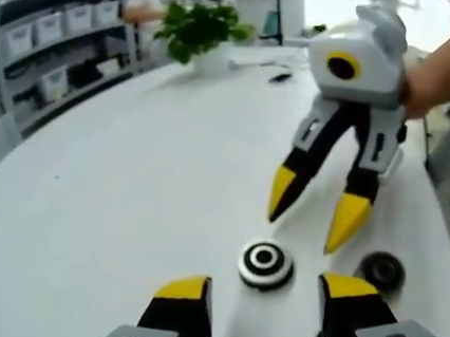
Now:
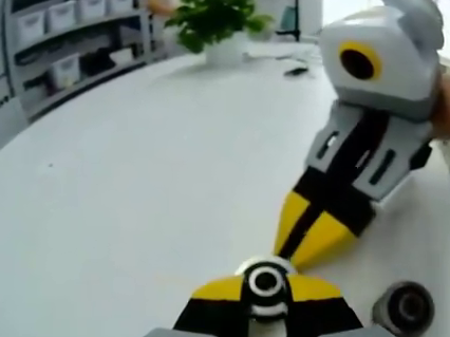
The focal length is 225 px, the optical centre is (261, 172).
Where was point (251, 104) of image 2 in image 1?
[240, 111]
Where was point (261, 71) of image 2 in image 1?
[246, 78]
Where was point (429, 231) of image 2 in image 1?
[401, 213]
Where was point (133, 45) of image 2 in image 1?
[119, 56]
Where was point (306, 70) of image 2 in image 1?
[290, 76]
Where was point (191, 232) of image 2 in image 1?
[197, 223]
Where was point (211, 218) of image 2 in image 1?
[213, 210]
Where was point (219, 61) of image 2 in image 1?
[206, 70]
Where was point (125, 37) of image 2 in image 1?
[110, 47]
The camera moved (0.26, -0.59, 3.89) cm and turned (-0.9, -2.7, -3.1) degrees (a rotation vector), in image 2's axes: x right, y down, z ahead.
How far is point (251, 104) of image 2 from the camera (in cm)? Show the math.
Match in image 1: (240, 111)
Lens distortion: small
Corrected for the turn = (240, 111) rotated by (0.9, 2.7, 3.1) degrees = (254, 107)
Parallax in x = 254 - 251 = 3 px, too small to triangulate
Estimated depth ≈ 40.2 cm
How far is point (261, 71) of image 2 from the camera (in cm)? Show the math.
Match in image 1: (246, 78)
Lens distortion: too large to triangulate
Estimated depth ≈ 64.6 cm
